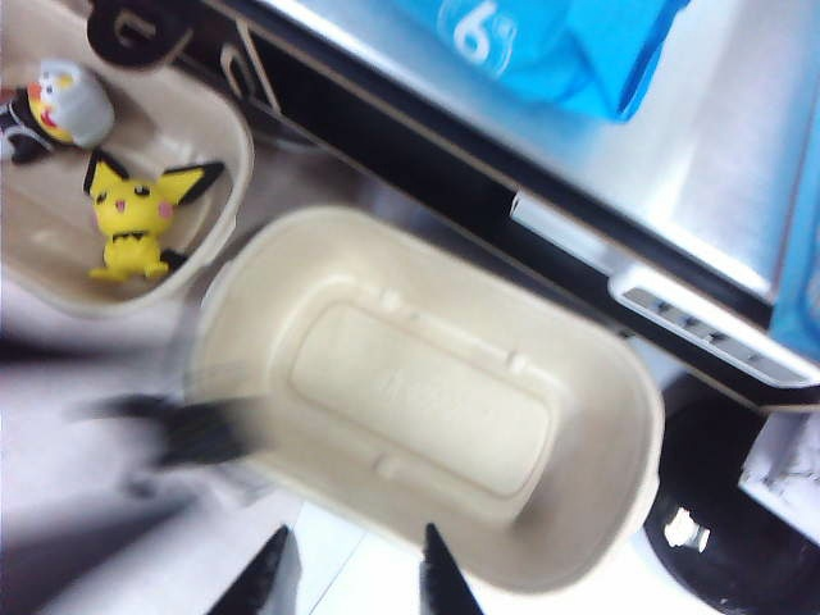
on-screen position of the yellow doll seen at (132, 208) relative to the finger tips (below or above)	above
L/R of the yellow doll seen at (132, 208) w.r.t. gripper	left
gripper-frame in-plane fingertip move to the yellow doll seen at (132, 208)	0.13 meters to the left, 0.02 meters down
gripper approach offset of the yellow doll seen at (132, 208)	0.19 meters
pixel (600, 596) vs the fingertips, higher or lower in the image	lower
